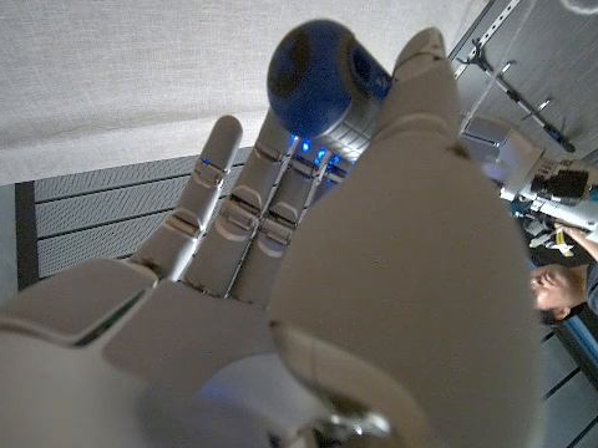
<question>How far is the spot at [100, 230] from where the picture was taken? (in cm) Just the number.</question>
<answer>127.8</answer>
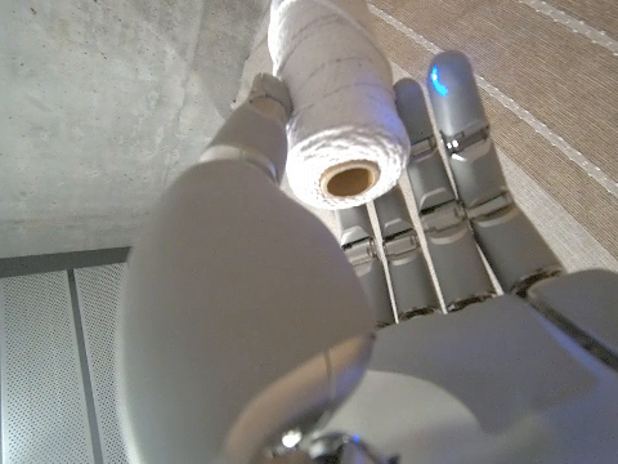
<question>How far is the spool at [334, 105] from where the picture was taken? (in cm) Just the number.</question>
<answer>10.6</answer>
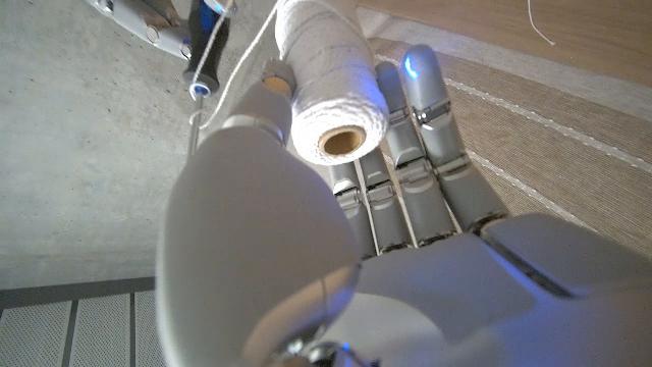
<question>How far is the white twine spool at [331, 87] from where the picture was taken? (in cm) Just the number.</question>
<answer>10.4</answer>
